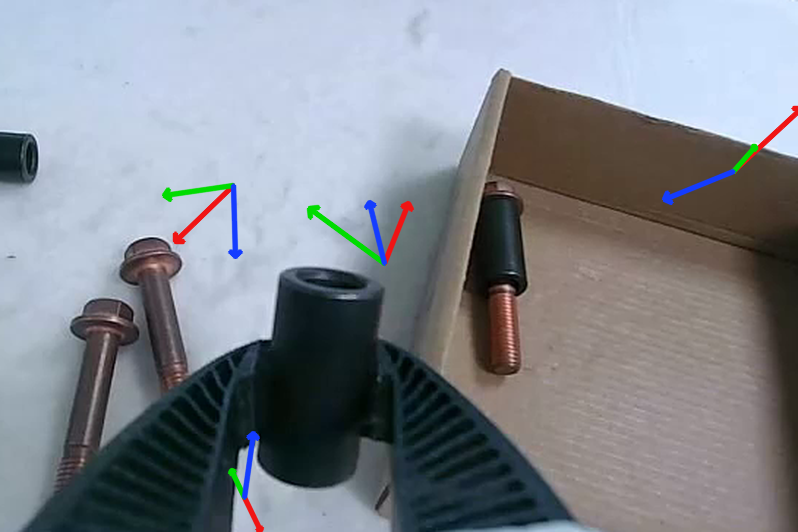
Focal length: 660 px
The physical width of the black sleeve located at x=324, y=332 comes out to 23 millimetres.
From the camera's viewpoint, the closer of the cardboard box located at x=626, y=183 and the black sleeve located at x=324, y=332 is the black sleeve.
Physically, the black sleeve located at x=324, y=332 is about 42 millimetres in length.
